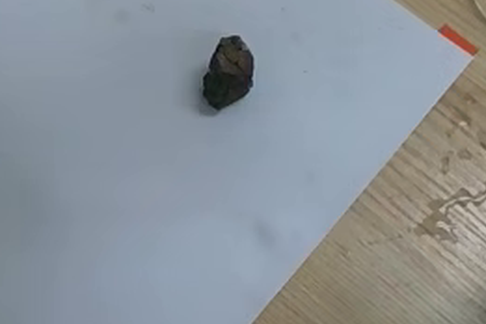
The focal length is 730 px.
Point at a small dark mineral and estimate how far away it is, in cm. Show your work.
Pixel: (229, 73)
Edge pixels: (228, 38), (228, 105)
Apparent size = 105 - 38 = 67 px
Physical size ~ 2.6 cm
Depth = focal length * physical size / apparent size = 730 * 2.6 / 67 = 28.3 cm
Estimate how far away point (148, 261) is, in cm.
26.5
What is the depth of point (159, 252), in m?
0.267
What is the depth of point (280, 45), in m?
0.308
